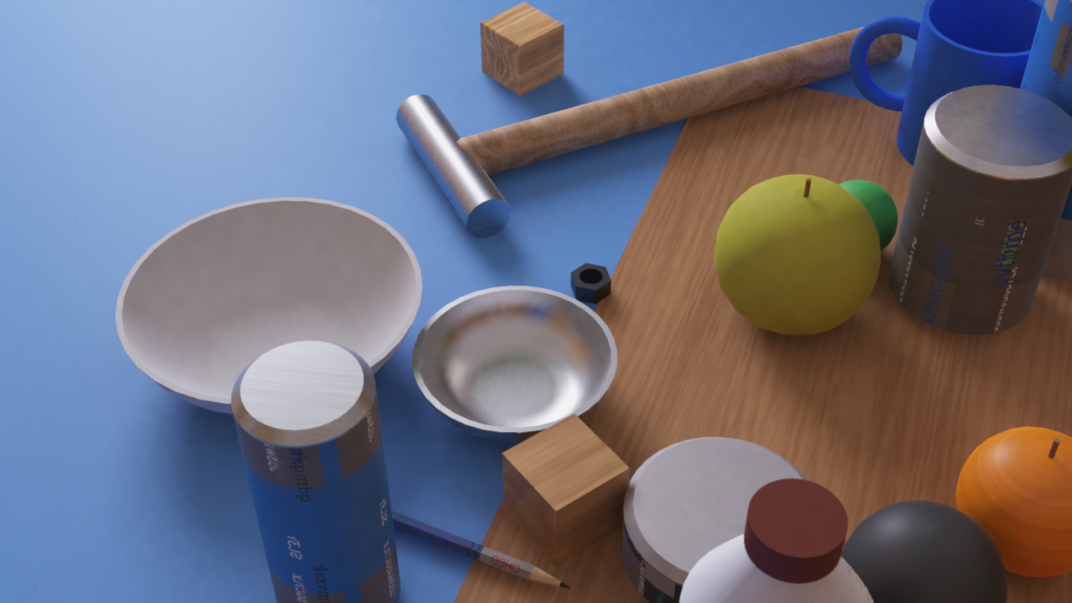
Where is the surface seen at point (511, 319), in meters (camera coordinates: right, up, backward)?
(-0.013, -0.009, -0.703)

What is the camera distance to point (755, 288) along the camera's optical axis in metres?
0.673

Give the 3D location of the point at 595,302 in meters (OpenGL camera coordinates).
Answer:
(0.032, -0.001, -0.729)

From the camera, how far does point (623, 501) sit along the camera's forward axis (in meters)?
0.610

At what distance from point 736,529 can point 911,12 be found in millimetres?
496

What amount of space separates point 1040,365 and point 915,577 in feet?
0.694

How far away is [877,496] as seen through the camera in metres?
0.635

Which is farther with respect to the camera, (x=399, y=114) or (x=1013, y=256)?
(x=399, y=114)

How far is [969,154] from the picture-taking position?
25.29 inches

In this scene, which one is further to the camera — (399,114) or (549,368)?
(399,114)

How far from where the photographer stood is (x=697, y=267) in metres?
0.751

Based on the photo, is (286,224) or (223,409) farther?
(286,224)

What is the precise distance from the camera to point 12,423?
2.205ft

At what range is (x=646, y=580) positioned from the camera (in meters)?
0.580

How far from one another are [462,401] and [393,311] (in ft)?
0.206

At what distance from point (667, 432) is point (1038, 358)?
0.197 m

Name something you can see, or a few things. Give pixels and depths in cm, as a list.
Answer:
- cube (522, 48): 84.7 cm
- can (318, 473): 50.1 cm

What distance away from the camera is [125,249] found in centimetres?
76.6
